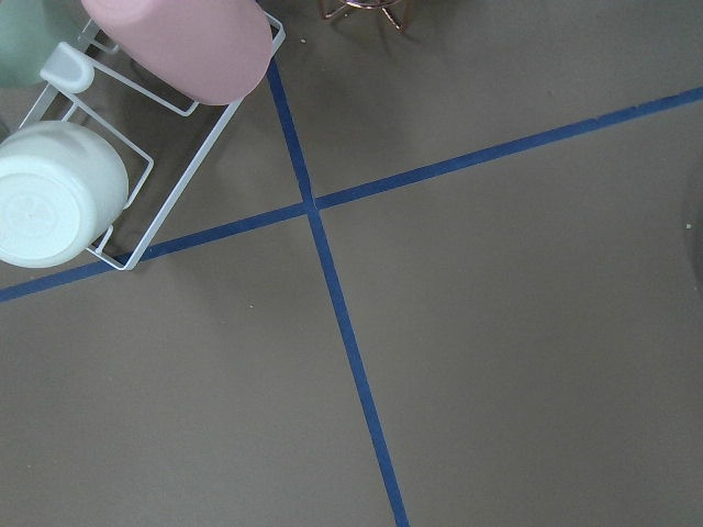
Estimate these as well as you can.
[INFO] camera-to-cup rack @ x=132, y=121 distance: 0.411 metres
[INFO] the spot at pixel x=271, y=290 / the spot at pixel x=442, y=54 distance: 0.233 metres
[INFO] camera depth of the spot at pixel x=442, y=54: 0.406 metres
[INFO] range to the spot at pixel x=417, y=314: 0.410 metres
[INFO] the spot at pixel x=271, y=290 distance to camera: 0.412 metres
